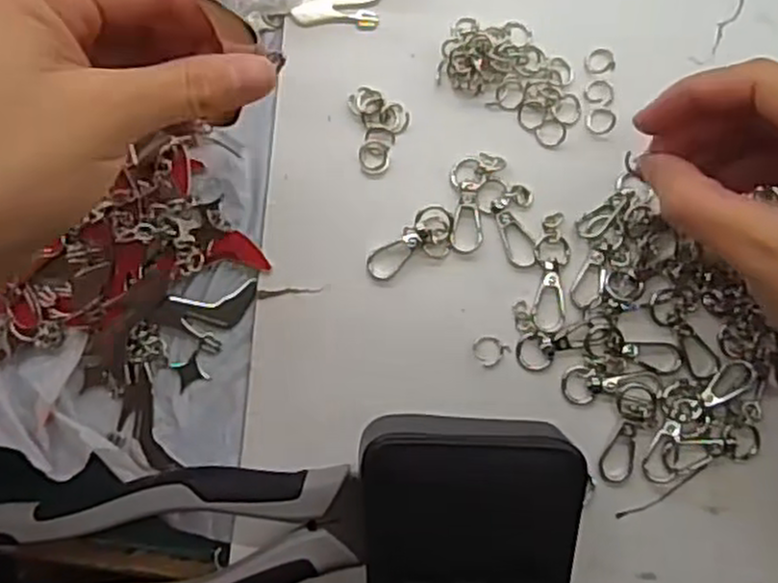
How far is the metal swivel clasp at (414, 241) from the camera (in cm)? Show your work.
Edge pixels: (377, 281), (453, 215)
Real span: about 4.1 cm
Span in pixels = sqrt((453 - 377)^2 + (281 - 215)^2) = 101 px
Focal length: about 760 px
Depth = focal length * real span / span in pixels = 760 * 4.1 / 101 = 30.9 cm
